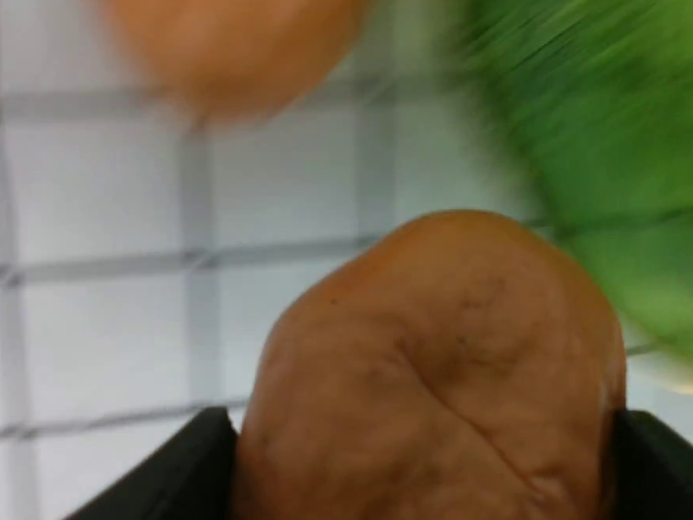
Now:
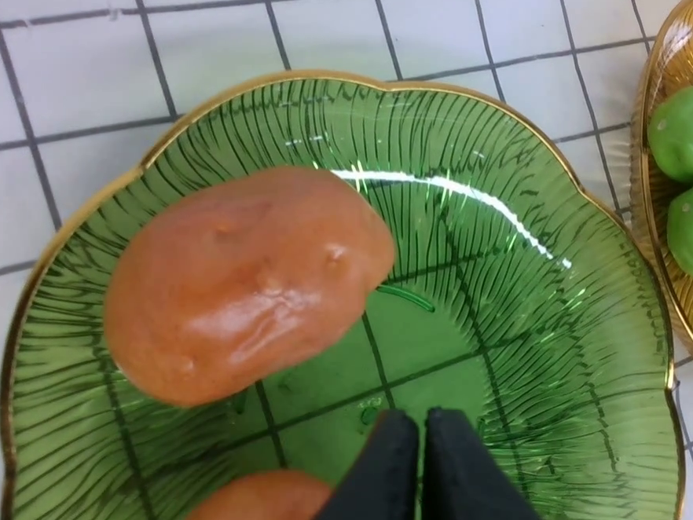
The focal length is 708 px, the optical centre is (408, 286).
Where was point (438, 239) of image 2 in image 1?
out of view
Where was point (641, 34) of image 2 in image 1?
out of view
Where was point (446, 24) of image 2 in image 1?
out of view
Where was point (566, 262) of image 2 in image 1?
out of view
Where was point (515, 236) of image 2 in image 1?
out of view
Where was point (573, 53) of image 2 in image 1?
out of view
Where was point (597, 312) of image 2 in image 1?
out of view
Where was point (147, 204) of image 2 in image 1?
out of view
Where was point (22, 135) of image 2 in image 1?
out of view
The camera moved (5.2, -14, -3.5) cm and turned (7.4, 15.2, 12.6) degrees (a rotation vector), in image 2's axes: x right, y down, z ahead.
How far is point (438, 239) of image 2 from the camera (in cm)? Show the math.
Match in image 1: out of view, so can't triangulate
Depth by eye ~ 29.9 cm
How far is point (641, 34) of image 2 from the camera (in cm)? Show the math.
Match in image 1: out of view, so can't triangulate
Depth by eye ~ 37.0 cm
